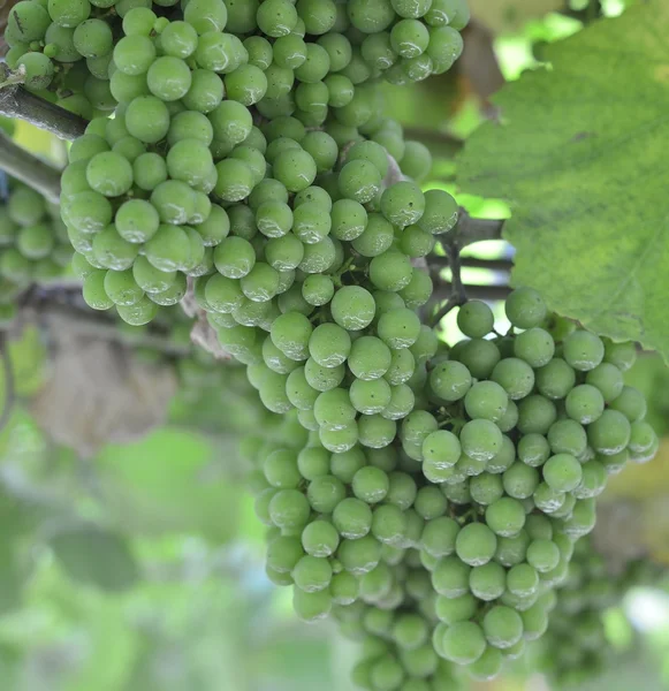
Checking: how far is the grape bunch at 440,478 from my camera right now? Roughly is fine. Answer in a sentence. It's roughly 40 centimetres from the lens.
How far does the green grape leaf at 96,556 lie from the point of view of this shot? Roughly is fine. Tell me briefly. Maybe 79 centimetres.
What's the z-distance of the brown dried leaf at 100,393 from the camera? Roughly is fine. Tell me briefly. Somewhere near 62 centimetres.
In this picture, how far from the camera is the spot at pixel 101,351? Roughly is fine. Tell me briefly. Maybe 61 centimetres.
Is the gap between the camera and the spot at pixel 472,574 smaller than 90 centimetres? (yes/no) Yes.
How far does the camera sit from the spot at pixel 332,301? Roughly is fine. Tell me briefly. Roughly 39 centimetres.
